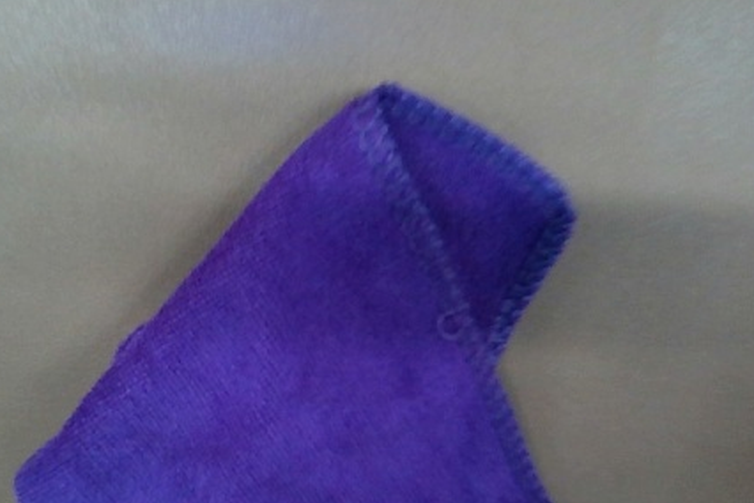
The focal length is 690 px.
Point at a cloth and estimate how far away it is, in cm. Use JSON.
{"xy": [337, 459], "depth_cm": 15.7}
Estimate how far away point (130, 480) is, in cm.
15.3
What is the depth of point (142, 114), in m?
0.145
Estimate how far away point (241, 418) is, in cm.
15.1
